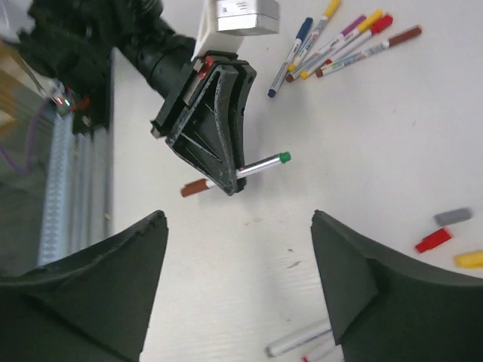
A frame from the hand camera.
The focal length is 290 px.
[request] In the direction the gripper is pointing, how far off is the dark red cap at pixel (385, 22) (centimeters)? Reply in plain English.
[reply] 33.7 centimeters from the fingertips.
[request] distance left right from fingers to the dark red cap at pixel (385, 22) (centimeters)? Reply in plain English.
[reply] 19.4 centimeters right, roughly.
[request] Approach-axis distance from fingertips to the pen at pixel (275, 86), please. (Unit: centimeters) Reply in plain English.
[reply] That'd be 28.1 centimeters.
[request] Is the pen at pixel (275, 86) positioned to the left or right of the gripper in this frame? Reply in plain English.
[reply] Right!
